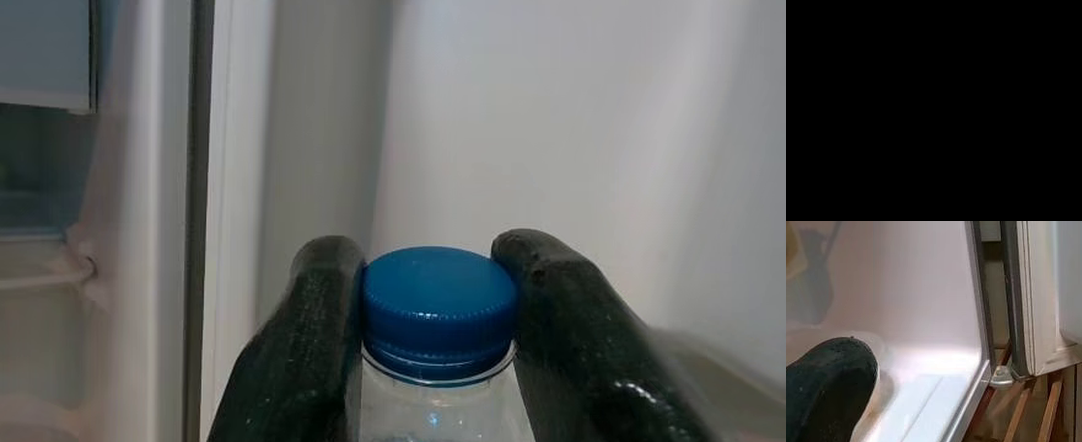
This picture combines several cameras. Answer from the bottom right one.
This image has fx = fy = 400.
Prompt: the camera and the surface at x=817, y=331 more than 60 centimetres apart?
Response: No

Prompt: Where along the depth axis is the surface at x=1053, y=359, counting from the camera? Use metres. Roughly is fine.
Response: 0.39

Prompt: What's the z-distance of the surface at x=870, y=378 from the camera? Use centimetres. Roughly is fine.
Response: 10

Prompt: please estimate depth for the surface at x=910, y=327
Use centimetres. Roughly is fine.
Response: 42

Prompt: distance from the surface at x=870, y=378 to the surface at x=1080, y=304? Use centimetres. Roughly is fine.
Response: 28

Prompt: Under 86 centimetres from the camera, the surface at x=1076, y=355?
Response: Yes

